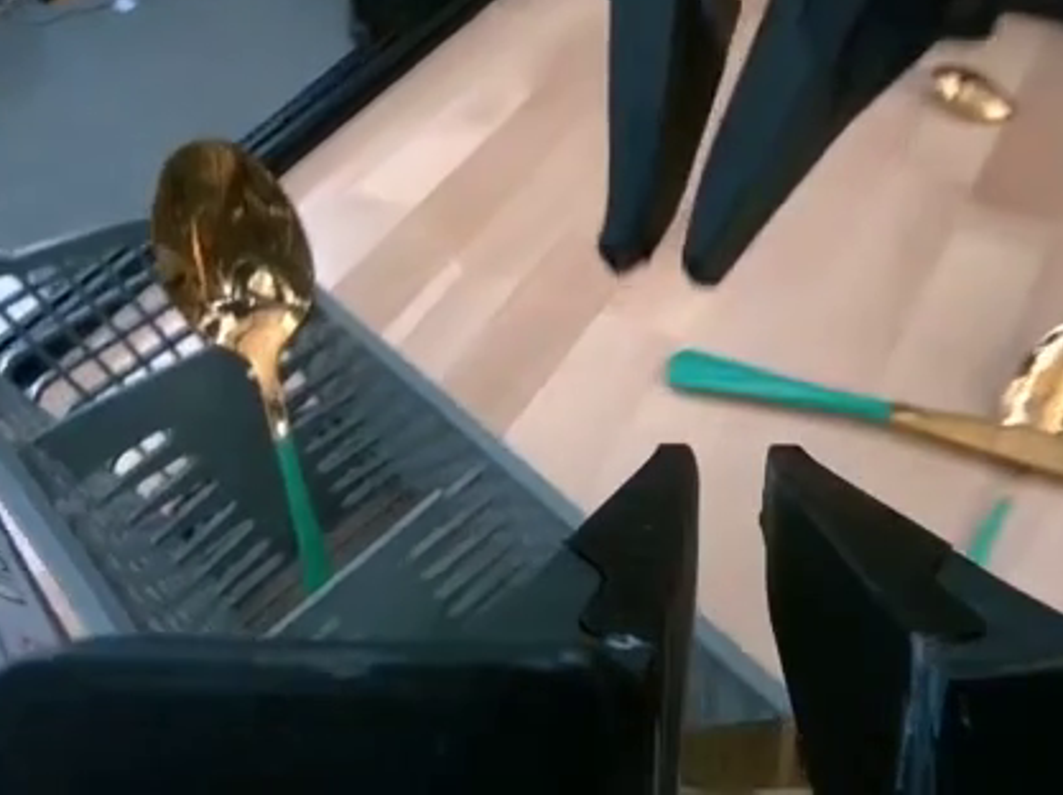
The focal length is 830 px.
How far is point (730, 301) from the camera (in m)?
0.42
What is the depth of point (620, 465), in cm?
36.4
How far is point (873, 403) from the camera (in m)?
0.37
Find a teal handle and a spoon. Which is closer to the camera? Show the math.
Teal handle: at (702, 373), depth ≈ 38.9 cm
Spoon: at (225, 230), depth ≈ 24.4 cm
Depths: 24.4 < 38.9
Answer: spoon
